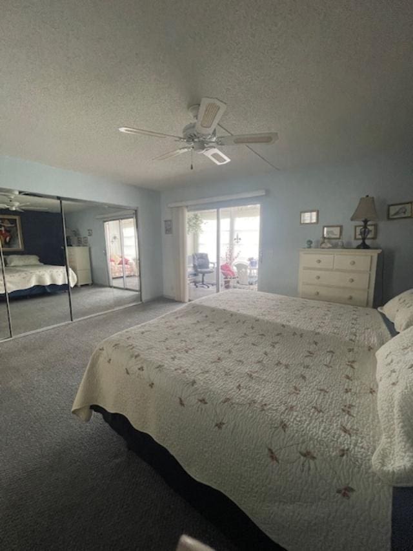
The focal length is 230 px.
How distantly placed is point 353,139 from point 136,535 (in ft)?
11.6

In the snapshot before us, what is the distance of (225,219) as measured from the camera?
5934 mm

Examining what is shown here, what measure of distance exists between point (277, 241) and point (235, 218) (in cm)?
239

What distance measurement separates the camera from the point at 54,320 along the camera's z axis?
12.0ft

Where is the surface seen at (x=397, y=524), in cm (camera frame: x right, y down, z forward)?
(50, 65, 59)

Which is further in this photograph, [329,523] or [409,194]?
[409,194]

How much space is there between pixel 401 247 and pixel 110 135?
11.9ft

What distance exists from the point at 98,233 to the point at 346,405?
14.6 feet

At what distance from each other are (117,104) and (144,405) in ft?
7.18

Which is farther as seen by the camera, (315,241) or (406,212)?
(315,241)

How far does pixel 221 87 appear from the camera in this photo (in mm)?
1630

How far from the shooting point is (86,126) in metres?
2.16

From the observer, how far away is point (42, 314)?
3797mm

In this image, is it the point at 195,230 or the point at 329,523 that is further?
the point at 195,230

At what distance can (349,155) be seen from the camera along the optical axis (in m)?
2.85

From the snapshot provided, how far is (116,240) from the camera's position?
179 inches

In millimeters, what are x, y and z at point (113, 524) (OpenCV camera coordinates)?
(-456, 1223, 1112)

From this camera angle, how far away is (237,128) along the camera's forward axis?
2.19m

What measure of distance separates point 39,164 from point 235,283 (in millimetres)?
4370

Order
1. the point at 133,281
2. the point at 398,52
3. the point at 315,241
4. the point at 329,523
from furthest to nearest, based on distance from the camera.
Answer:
the point at 133,281 > the point at 315,241 > the point at 398,52 > the point at 329,523

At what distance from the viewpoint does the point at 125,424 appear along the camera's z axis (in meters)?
1.40

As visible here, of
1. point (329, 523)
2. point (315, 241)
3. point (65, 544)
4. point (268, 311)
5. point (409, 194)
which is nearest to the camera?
point (329, 523)

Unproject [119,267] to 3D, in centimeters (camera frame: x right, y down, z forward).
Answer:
(-183, -18, 477)
